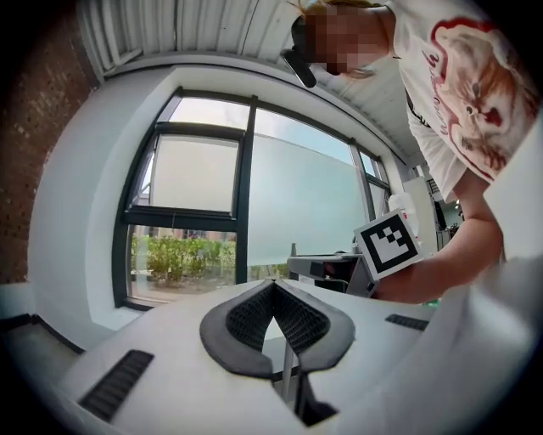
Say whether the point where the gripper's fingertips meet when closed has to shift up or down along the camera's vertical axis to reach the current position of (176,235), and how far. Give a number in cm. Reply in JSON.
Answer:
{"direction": "down", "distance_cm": 8.5}

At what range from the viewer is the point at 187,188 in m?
0.919

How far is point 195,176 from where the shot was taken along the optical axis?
955 mm

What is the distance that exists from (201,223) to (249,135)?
2.910ft

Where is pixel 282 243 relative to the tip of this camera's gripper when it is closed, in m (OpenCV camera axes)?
(0.069, 0.172, 0.952)

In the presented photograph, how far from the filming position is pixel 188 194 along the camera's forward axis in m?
0.916

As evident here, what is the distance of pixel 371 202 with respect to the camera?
5.086 ft

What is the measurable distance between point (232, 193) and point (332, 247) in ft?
3.588

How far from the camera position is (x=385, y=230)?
11.6 cm

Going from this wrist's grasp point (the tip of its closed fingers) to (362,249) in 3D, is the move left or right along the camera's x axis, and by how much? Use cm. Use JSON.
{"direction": "right", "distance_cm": 9.4}

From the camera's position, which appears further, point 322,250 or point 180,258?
point 322,250

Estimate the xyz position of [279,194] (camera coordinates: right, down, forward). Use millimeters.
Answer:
(59, -198, 1152)

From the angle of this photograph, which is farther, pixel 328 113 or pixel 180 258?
pixel 328 113

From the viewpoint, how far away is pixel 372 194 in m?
1.725

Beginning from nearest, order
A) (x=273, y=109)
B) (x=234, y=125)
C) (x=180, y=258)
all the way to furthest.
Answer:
(x=180, y=258), (x=234, y=125), (x=273, y=109)

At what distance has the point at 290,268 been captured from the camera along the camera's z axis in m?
0.207

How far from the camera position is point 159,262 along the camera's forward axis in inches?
28.39

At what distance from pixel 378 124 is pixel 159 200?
134.17 inches

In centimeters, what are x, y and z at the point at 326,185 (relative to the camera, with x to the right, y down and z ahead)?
(61.3, -35.9, 139.3)

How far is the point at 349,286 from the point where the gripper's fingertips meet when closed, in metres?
0.095

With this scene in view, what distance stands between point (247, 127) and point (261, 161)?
37.6 cm

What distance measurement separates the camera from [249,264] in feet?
3.056

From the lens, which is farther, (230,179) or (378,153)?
(378,153)

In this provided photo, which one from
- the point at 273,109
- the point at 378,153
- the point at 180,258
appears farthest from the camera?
the point at 378,153

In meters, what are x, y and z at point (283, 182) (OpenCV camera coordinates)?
(0.103, -0.330, 1.197)

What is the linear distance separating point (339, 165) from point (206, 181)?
5.405 feet

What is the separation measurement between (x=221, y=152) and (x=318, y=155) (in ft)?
3.703
